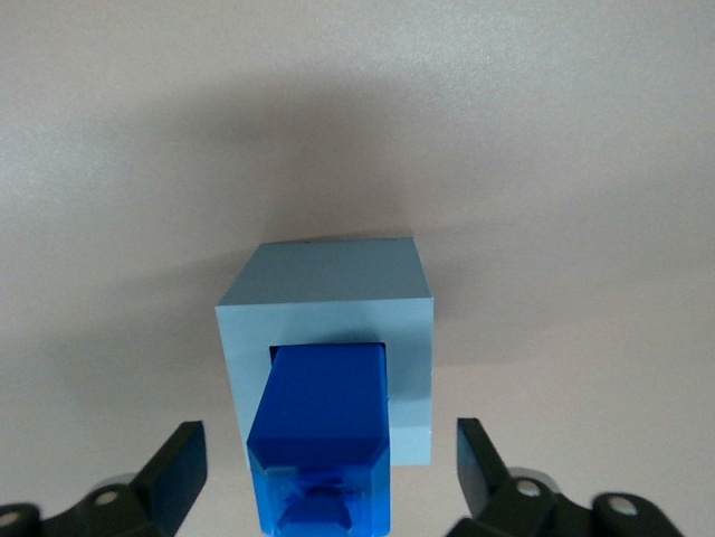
**Question:** Would you say the surface at <644, 304> is behind the surface at <152, 481>, depth-wise, from the camera's view? Yes or no?
**Answer:** Yes.

**Question:** What is the Euclidean distance between the surface at <274, 424> and the surface at <381, 288>?
**Answer:** Straight line: 3.0 inches.

**Question:** what depth is the surface at <657, 377> at
**Answer:** Roughly 11.2 inches from the viewpoint.

**Question:** Work out how far the surface at <381, 288> is from the camera's viewpoint.
**Answer:** 7.6 inches, roughly.

